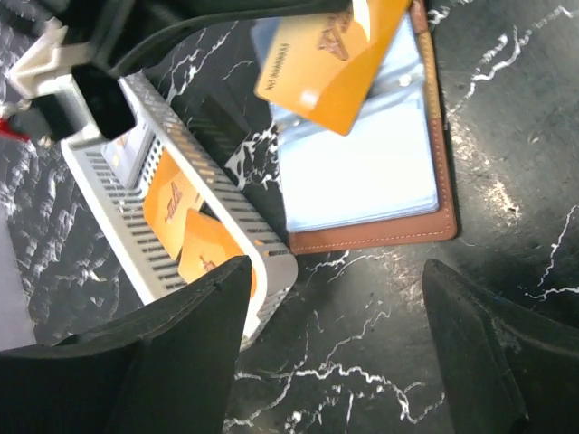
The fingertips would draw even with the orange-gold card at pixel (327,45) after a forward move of 4in.
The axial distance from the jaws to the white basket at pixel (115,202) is 5in.
